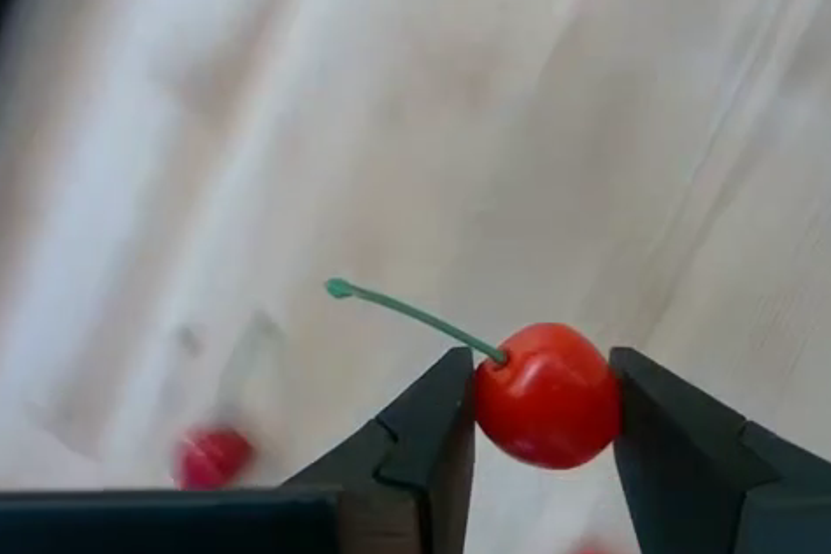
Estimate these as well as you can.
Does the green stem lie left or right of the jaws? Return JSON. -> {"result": "left"}
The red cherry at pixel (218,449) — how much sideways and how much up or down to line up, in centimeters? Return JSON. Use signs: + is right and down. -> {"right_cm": -10.5, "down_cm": 6.3}
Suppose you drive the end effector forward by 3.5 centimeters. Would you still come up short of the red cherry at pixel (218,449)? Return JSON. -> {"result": true}
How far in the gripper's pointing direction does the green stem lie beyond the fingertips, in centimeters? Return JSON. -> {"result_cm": 7.5}
